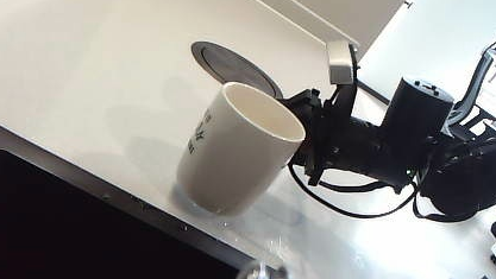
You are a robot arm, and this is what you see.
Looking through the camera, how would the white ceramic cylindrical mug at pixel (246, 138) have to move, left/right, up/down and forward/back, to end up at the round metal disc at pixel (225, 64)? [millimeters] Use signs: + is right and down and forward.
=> (-89, -67, +396)
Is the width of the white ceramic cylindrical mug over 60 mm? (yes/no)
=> Yes.
